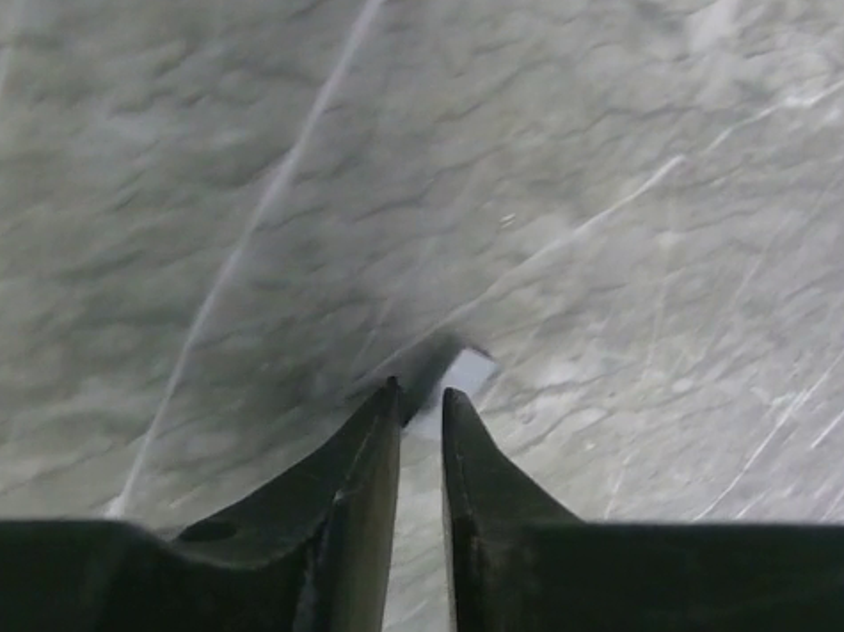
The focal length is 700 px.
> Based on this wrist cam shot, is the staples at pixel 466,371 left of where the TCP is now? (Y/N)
N
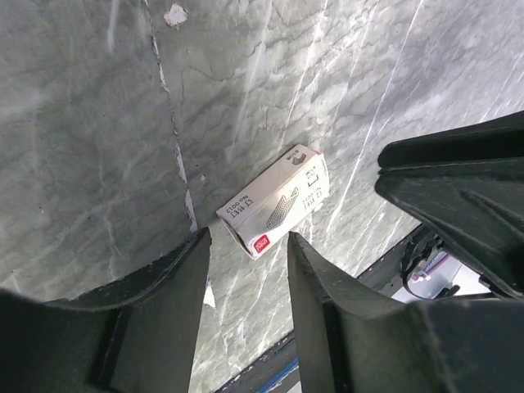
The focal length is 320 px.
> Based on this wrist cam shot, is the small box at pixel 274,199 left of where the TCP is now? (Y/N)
N
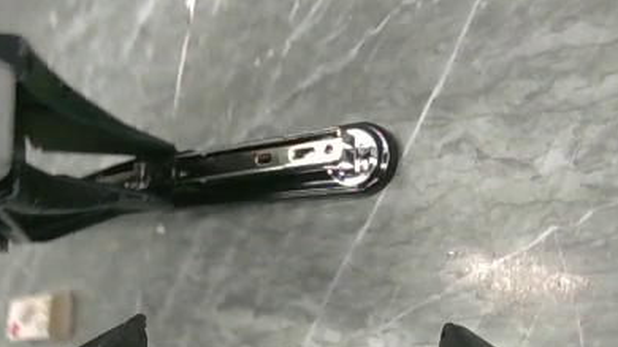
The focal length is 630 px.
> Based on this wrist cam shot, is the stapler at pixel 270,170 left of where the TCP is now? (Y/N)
Y
